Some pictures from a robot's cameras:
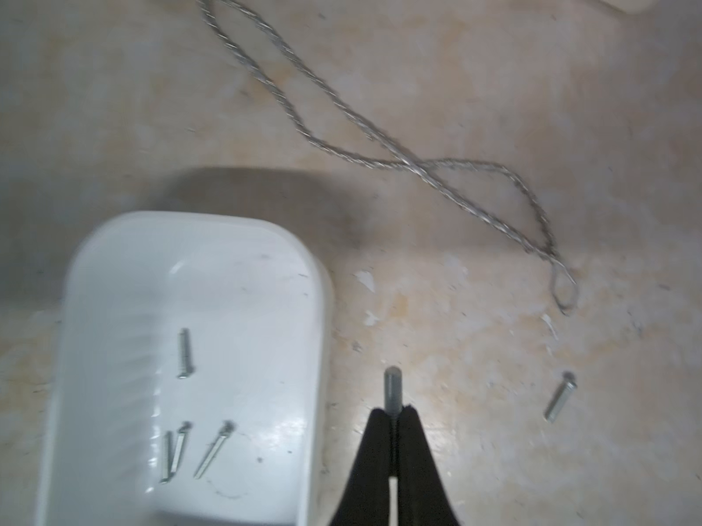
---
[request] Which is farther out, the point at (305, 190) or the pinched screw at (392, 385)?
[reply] The point at (305, 190)
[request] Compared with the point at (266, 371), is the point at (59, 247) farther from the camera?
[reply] Yes
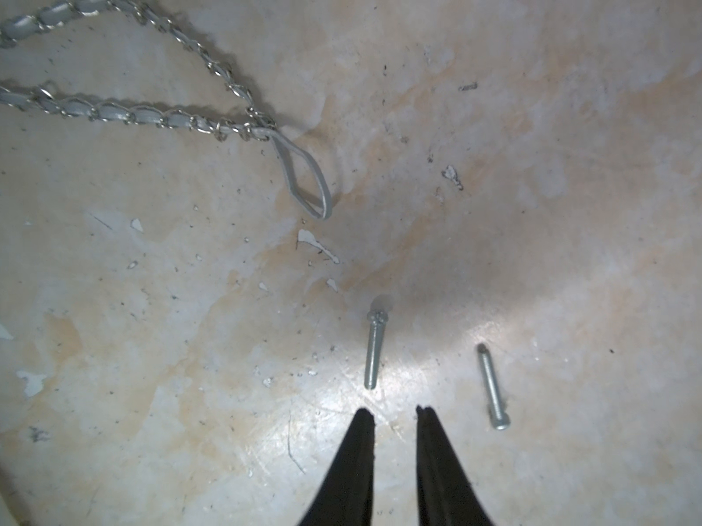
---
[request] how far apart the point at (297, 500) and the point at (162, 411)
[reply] 7.4 cm
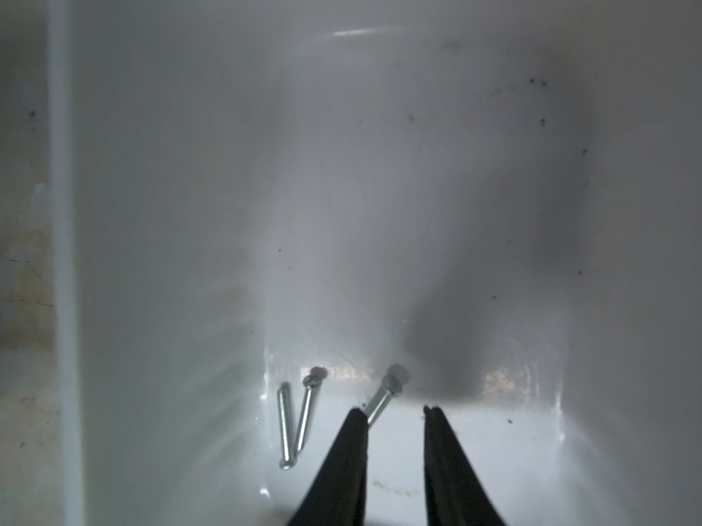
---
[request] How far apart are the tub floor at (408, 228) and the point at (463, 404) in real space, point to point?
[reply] 7.3 cm
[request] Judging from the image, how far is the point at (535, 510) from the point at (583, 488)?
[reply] 2.1 cm
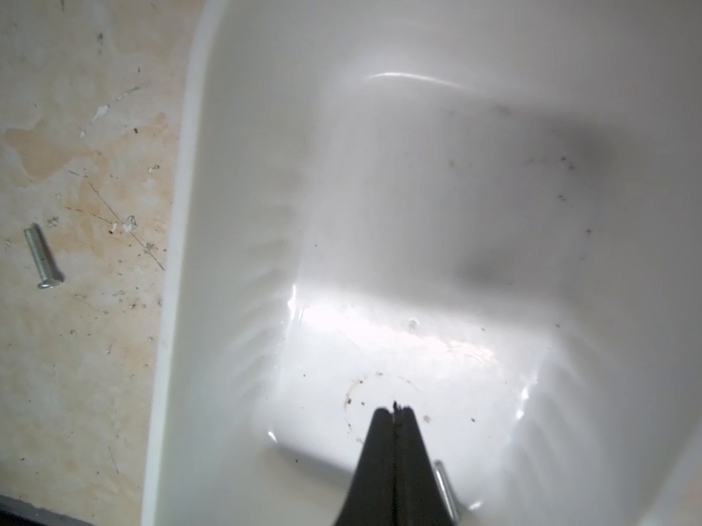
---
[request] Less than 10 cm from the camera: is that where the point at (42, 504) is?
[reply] No
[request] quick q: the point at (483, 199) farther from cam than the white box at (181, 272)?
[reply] Yes
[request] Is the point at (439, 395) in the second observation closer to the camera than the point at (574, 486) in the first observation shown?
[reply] Yes
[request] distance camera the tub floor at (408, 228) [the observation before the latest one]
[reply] 11.8 cm
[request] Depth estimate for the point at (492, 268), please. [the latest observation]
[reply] 13.3 cm
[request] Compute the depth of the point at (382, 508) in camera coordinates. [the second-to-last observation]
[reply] 13.3 cm
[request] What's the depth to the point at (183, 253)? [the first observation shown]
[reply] 25.5 cm
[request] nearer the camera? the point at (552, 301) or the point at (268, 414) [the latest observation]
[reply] The point at (552, 301)
